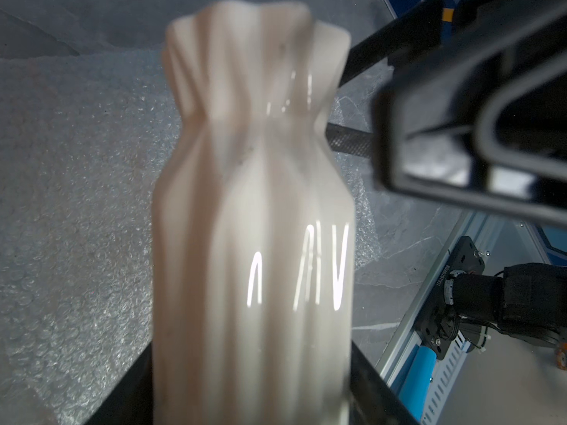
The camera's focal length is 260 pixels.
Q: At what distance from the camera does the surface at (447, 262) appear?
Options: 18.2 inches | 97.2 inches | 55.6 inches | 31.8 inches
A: 18.2 inches
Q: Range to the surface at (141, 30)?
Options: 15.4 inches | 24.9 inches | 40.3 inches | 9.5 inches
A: 9.5 inches
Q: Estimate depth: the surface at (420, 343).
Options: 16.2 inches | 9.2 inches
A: 16.2 inches
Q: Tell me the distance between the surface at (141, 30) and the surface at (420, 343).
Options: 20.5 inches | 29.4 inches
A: 20.5 inches
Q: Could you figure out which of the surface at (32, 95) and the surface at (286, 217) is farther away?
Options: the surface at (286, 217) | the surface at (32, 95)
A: the surface at (32, 95)
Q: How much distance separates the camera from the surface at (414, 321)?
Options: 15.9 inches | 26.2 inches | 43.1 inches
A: 15.9 inches
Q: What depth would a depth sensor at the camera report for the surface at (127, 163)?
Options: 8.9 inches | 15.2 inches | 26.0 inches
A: 8.9 inches
